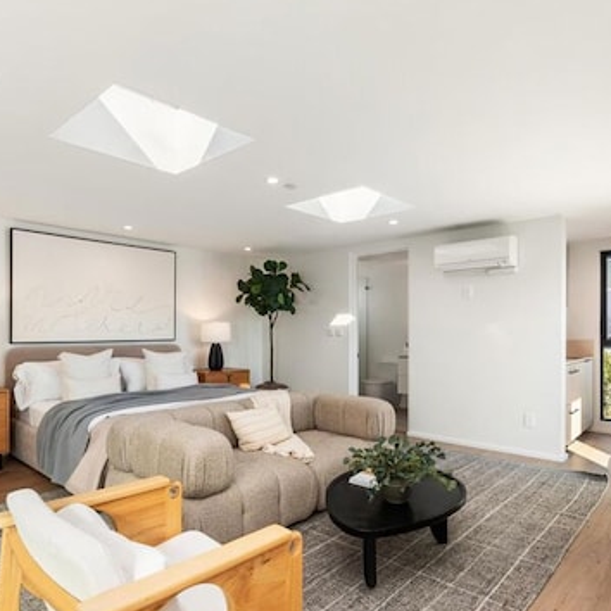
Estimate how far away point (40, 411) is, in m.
3.961
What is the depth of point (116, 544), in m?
1.379
